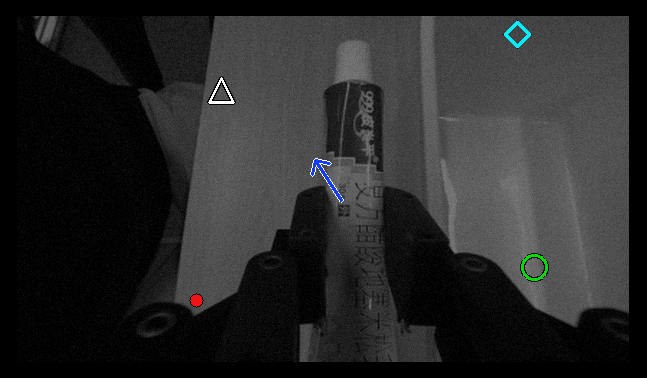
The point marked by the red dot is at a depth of 25.2 cm.
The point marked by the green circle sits 25.8 cm from the camera.
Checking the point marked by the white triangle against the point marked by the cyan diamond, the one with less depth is the point marked by the cyan diamond.
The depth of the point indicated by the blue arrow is 28.4 cm.
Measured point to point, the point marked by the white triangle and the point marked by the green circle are 32.0 cm apart.
